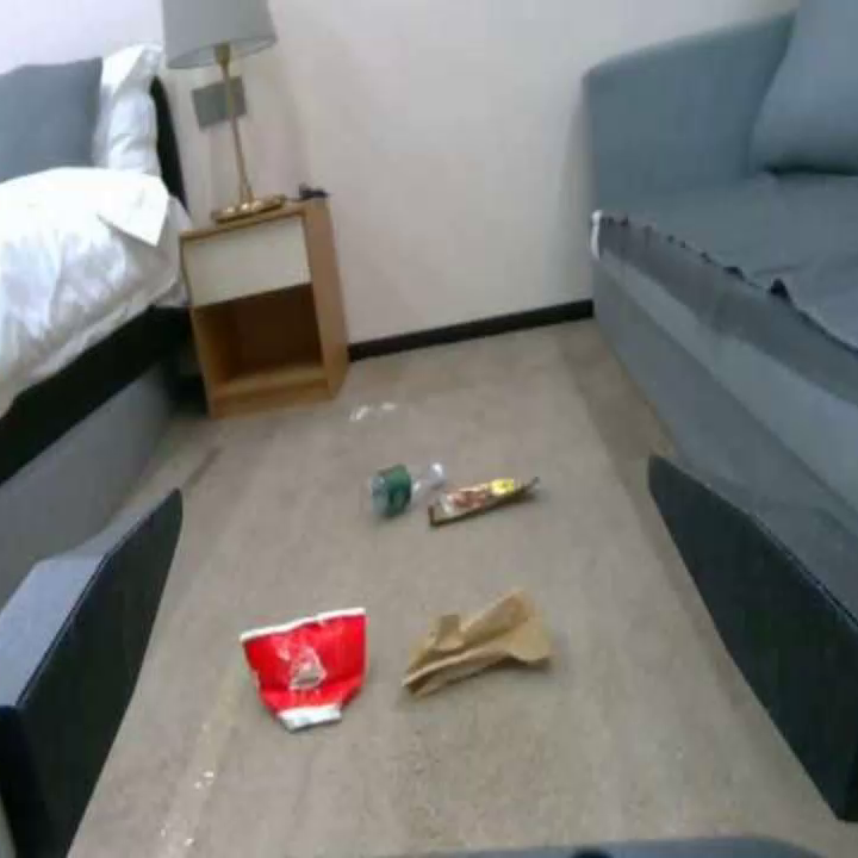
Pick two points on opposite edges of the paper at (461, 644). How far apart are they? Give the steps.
Real size ≈ 17.1 cm
Opposite edges: (411, 658), (542, 624)
Apparent size = √((542 − 411)² + (658 − 624)²) = 135 px
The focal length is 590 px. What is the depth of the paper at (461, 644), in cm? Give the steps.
Depth = focal length × real size / apparent size = 590 × 17.1 / 135 = 74.7 cm
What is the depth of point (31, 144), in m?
1.607
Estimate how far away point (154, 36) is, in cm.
186.7
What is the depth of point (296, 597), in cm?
98.7
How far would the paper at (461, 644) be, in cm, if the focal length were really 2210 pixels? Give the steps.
Depth = focal length × real size / apparent size = 2210 × 17.1 / 135 = 279.9 cm
